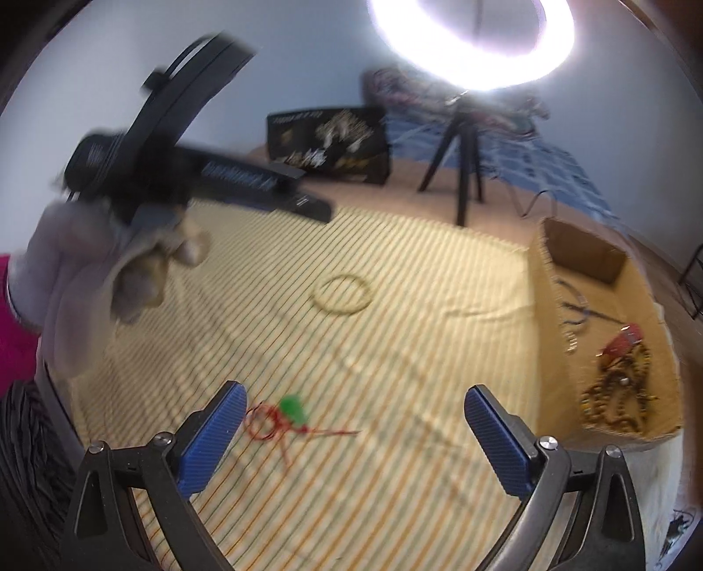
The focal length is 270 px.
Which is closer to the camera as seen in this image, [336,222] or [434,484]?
[434,484]

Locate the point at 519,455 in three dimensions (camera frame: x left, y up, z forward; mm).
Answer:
(-50, -46, 61)

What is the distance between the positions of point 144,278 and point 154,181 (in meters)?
0.06

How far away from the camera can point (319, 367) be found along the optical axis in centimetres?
22.0

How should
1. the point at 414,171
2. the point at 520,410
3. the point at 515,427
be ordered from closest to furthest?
the point at 515,427, the point at 520,410, the point at 414,171

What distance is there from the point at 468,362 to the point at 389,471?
0.11m

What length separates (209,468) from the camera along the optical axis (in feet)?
0.22

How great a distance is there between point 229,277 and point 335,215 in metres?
0.17

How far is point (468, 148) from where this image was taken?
305 mm

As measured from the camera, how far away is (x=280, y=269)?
0.996 ft

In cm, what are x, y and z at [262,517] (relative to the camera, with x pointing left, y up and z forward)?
(6.4, -15.0, 13.9)

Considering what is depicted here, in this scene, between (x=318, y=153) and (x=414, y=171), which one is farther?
(x=414, y=171)

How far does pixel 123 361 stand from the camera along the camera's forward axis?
0.740 feet

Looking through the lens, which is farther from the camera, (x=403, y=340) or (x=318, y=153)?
(x=318, y=153)

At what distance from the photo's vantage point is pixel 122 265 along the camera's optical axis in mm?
105

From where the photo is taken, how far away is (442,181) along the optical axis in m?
0.47

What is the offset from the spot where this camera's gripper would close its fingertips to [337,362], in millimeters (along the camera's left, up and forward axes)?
(15, -11, 93)

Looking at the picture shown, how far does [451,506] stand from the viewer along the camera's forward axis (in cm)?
14.0

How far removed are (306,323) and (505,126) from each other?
1116 millimetres

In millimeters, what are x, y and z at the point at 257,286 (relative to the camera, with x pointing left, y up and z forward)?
(107, 21, 287)

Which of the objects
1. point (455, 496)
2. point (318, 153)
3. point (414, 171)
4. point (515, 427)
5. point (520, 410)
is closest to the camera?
point (515, 427)

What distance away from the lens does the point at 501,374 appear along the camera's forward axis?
20.3 centimetres

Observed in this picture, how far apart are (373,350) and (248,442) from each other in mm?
130

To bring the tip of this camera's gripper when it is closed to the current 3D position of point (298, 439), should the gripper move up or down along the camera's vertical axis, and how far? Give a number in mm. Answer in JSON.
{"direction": "down", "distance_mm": 63}

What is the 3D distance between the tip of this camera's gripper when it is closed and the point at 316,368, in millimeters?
97

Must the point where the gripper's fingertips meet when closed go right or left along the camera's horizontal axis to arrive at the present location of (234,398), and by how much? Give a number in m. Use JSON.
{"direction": "left", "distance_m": 0.048}

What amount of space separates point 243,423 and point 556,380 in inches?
9.63
